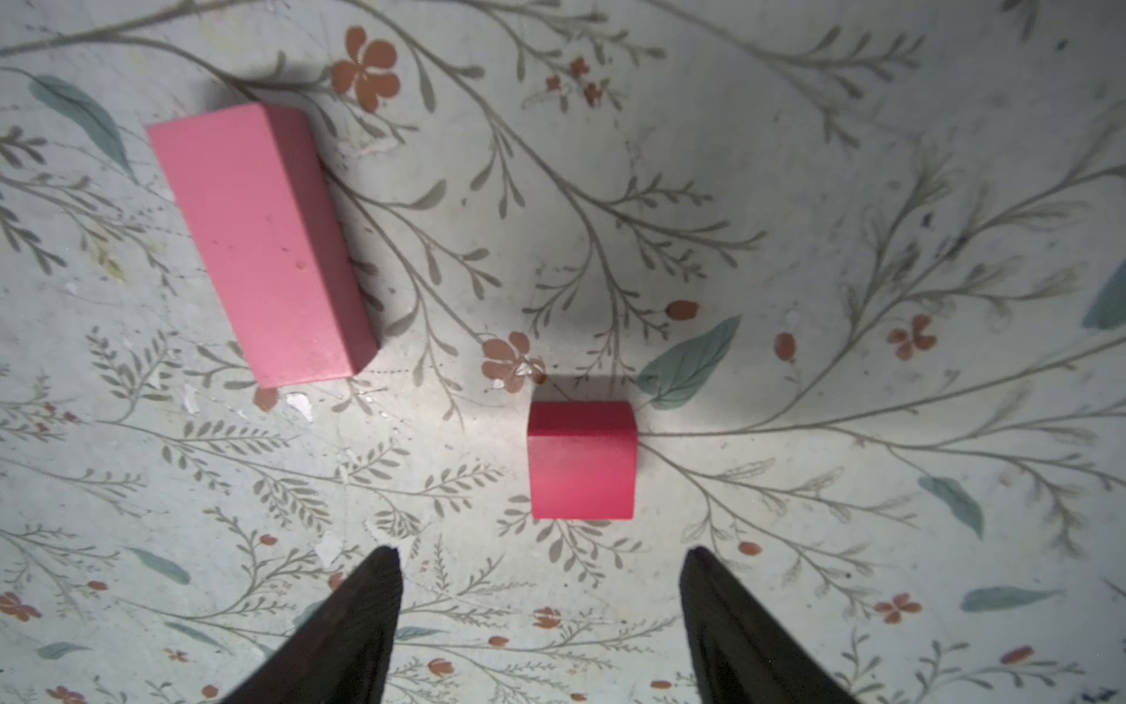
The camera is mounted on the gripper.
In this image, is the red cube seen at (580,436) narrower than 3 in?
yes

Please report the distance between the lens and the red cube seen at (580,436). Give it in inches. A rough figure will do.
The red cube seen at (580,436) sits about 4 in away.

